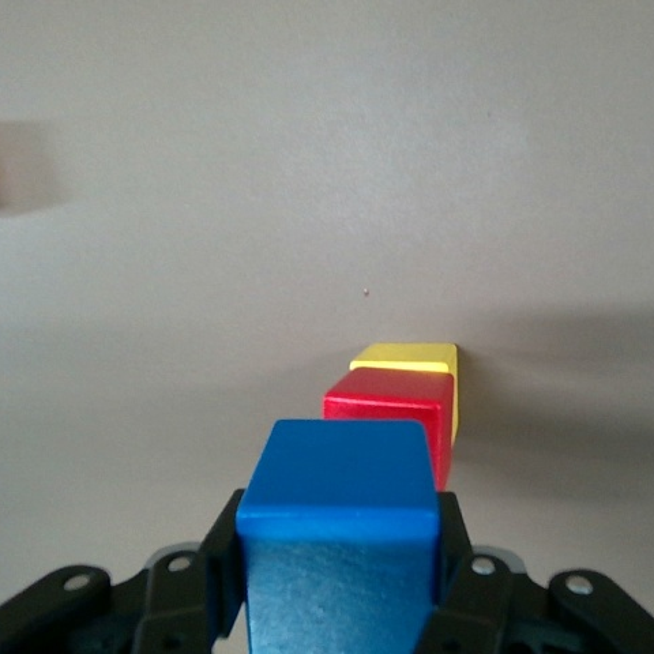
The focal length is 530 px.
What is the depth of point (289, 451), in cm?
15.2
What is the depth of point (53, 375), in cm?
35.9
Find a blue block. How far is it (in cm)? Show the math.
Pixel: (339, 517)
Opposite edges: (240, 536), (438, 536)
Apparent size = 438 - 240 = 198 px
True size ~ 4.8 cm
Distance from the camera = focal length * true size / apparent size = 530 * 4.8 / 198 = 12.8 cm
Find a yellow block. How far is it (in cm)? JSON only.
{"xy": [429, 357], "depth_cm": 26.7}
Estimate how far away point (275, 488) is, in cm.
13.6
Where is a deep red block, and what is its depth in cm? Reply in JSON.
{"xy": [375, 394], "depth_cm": 20.8}
